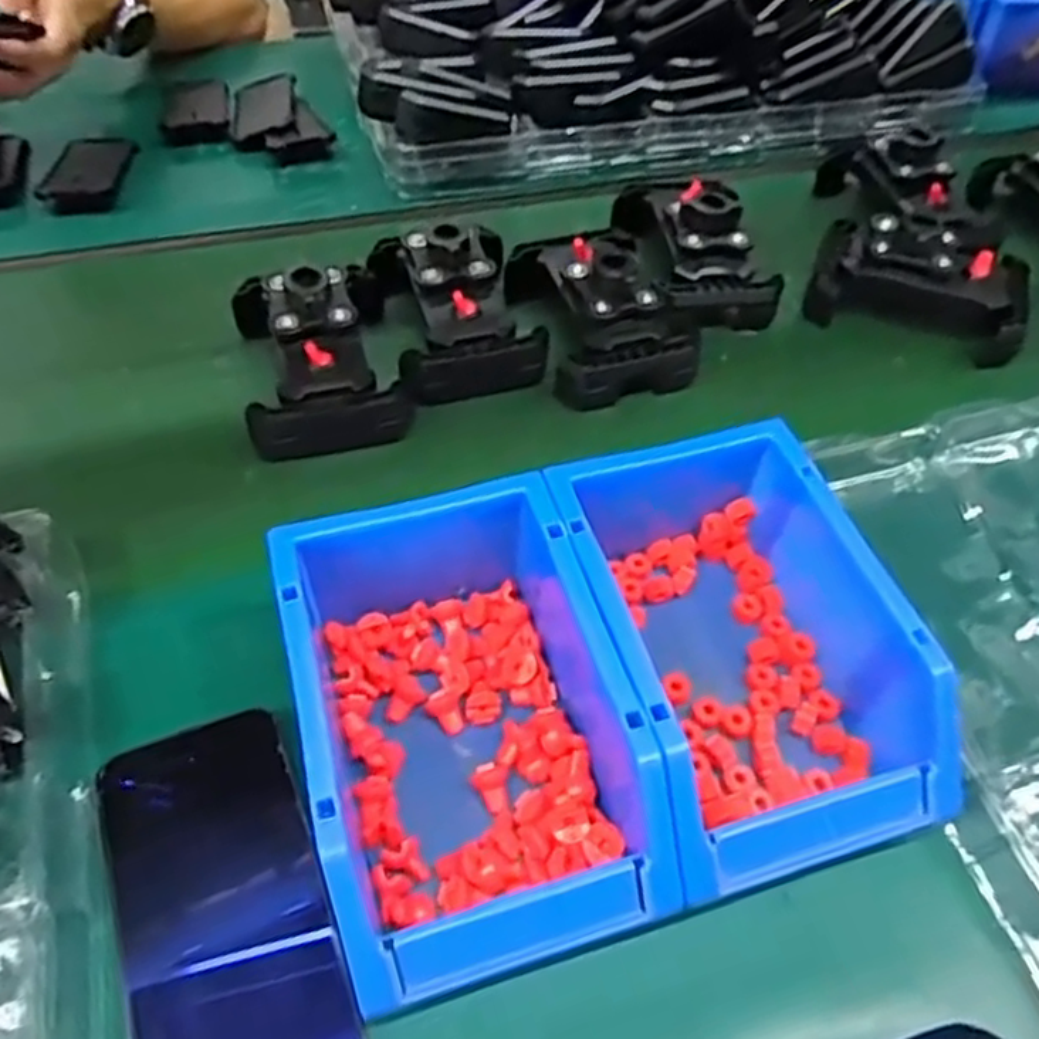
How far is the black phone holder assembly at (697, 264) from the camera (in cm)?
59.1
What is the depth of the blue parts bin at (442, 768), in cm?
36.3
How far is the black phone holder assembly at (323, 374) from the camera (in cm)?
51.4
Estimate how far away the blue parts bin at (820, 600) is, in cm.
38.3
